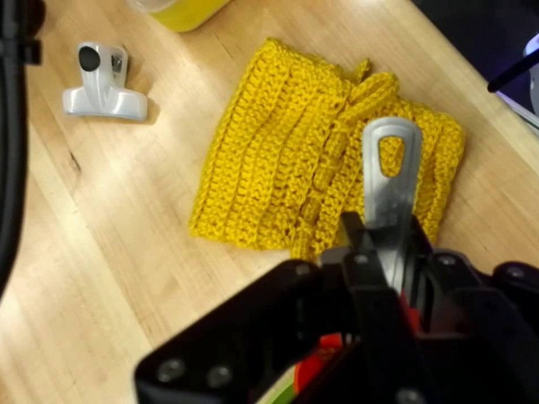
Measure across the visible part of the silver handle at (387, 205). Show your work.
Physical span ≈ 1.9 cm
Edge pixels: (364, 205), (414, 205)
Span in the image = 414 − 364 = 50 px
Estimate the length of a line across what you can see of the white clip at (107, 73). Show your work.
Physical span ≈ 6.5 cm
Edge pixels: (103, 116), (110, 45)
Span in the image = √((110 − 103)² + (116 − 45)²) = 71 px
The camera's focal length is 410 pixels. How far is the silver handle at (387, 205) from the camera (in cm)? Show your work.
Depth = focal length × physical span ÷ span in the image = 410 × 1.9 ÷ 50 = 15.6 cm
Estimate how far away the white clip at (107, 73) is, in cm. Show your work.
Depth = focal length × physical span ÷ span in the image = 410 × 6.5 ÷ 71 = 37.5 cm
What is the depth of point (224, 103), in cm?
38.0
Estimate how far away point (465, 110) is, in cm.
32.9
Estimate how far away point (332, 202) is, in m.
0.322
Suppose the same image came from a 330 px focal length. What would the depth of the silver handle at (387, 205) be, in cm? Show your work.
Depth = focal length × physical span ÷ span in the image = 330 × 1.9 ÷ 50 = 12.5 cm
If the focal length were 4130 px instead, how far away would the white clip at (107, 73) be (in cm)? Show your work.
Depth = focal length × physical span ÷ span in the image = 4130 × 6.5 ÷ 71 = 378.1 cm
